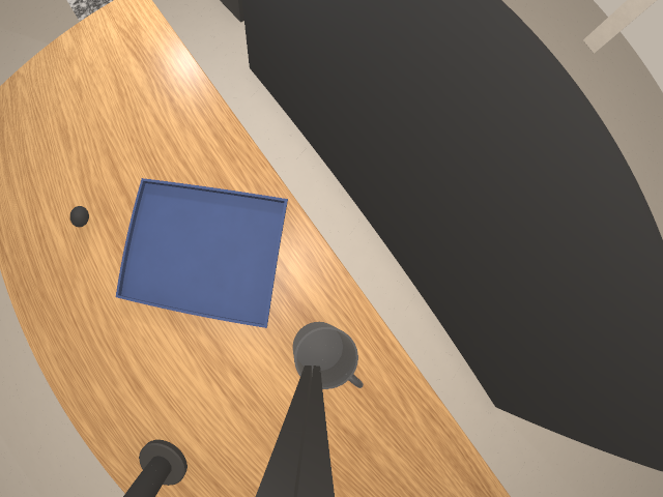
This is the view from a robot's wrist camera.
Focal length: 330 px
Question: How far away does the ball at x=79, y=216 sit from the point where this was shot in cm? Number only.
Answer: 47.1

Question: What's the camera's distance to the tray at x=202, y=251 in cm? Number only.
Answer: 52.7

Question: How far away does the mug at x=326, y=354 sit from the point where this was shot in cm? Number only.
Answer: 52.7

